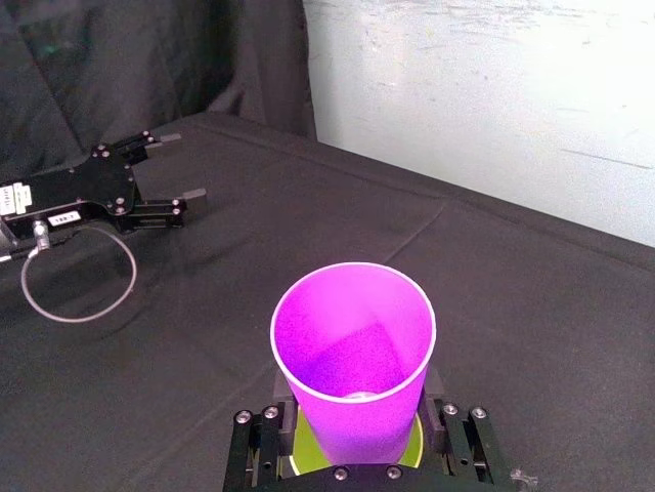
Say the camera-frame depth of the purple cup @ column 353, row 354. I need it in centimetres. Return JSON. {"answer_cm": 18.4}
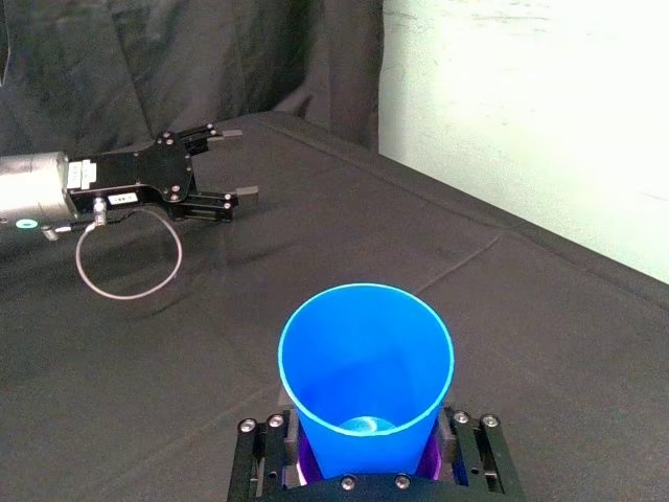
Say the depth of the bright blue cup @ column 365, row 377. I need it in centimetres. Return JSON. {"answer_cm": 18.6}
